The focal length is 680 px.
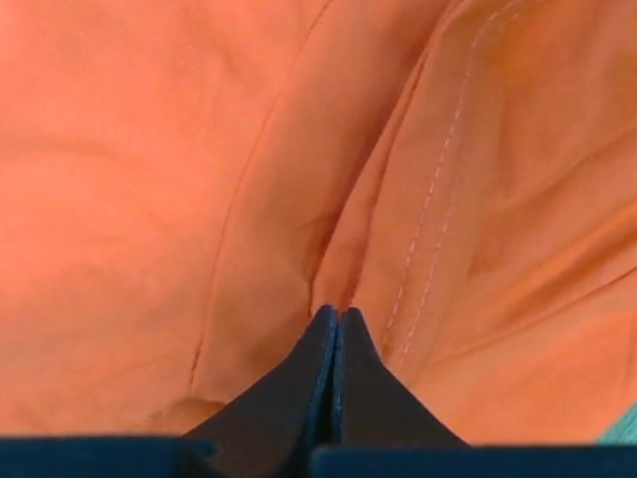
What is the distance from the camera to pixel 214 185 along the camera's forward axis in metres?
0.165

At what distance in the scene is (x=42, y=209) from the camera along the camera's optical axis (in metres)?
0.161

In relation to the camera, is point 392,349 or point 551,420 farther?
point 551,420

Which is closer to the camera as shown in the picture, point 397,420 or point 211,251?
point 397,420

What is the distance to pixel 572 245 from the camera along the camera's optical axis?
191mm

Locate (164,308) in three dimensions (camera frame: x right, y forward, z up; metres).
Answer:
(-0.037, 0.168, -0.017)

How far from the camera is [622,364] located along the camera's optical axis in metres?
0.209

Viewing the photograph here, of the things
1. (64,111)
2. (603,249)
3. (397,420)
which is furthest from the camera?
(603,249)

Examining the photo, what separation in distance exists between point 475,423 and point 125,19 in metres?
0.148

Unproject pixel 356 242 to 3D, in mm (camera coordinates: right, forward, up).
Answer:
(10, 168, -1)

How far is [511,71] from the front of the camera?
0.562ft

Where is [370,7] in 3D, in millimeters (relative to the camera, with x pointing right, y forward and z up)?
(13, 170, 58)

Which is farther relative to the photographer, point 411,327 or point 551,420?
point 551,420

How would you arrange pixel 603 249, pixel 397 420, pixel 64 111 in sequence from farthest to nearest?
pixel 603 249, pixel 64 111, pixel 397 420

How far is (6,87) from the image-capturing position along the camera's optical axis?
15.3 cm

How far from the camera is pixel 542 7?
0.535ft

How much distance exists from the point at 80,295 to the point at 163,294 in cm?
2.0

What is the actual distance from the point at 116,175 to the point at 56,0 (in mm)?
41

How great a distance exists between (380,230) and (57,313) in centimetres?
8.0

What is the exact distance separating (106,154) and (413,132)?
0.073m

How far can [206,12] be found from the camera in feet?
0.540

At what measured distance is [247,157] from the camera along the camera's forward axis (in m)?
0.167

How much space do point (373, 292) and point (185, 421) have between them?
0.193ft
